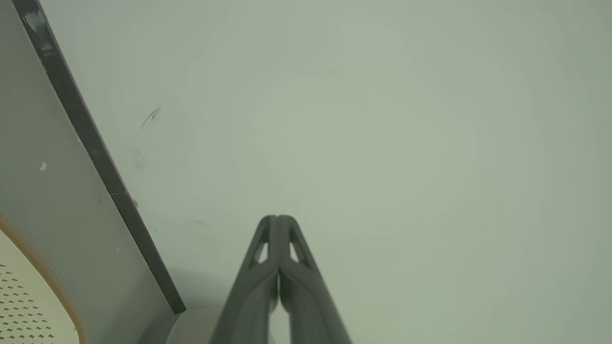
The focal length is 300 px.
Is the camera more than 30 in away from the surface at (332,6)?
No
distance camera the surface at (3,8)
About 16.1 in.
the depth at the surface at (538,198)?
20.4 in from the camera.
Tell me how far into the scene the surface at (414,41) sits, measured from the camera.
Approximately 16.8 in.
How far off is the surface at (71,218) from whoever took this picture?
19.8 in, roughly.
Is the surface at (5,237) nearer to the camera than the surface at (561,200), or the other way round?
The surface at (5,237) is closer.
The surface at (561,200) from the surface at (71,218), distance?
About 34.1 in.
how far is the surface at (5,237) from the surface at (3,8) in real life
15.1 in
